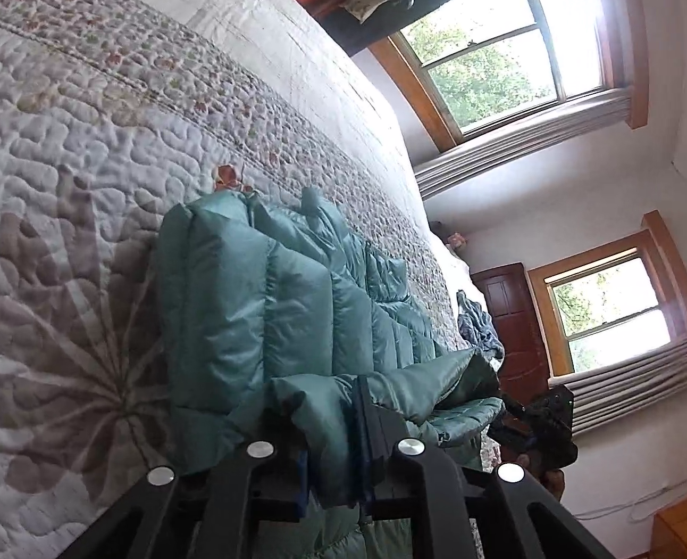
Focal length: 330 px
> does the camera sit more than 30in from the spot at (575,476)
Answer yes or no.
yes
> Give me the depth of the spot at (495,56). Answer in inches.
The camera is separated from the spot at (495,56) by 66.3in.
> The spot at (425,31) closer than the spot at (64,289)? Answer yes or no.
no
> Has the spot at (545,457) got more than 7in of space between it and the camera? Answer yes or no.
yes
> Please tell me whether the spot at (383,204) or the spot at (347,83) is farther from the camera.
Between the spot at (383,204) and the spot at (347,83), the one lying at greater depth is the spot at (347,83).
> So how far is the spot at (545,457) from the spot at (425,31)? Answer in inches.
distance from the spot at (545,457) to the spot at (425,31) is roughly 87.5in
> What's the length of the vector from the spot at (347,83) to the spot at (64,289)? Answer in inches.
The distance from the spot at (347,83) to the spot at (64,289) is 32.2in.
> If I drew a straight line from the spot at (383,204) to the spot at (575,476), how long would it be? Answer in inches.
The 3D distance between the spot at (383,204) and the spot at (575,476) comes to 111.6in.
